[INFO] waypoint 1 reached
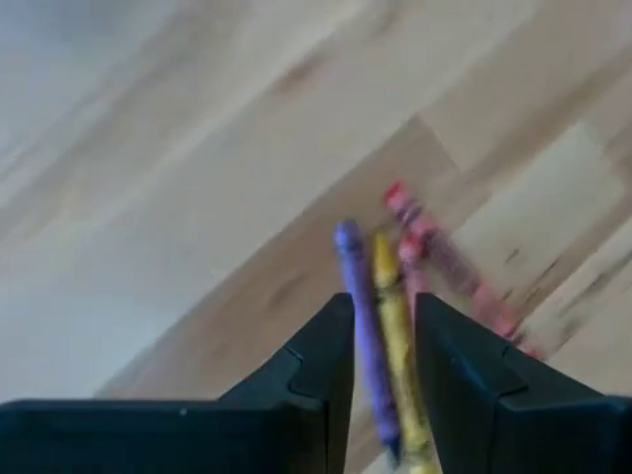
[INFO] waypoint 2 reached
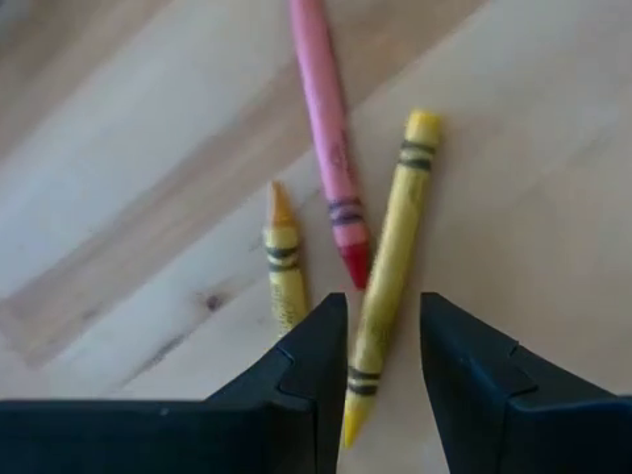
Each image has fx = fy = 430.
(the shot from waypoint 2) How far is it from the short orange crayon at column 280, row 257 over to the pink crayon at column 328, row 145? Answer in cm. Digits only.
3.3
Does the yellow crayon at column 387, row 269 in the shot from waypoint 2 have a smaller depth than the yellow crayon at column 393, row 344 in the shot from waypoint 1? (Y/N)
Y
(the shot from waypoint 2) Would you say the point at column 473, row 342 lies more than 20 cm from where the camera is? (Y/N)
N
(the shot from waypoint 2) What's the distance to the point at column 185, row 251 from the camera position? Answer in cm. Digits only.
12.8
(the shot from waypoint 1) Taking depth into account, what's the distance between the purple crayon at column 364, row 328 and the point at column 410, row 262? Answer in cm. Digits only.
3.0
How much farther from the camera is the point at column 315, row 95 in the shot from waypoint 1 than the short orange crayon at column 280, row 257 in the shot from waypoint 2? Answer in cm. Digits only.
4.3
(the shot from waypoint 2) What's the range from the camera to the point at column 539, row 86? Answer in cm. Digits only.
10.4
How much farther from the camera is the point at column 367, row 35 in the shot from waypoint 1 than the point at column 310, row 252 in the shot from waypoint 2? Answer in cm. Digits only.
4.2
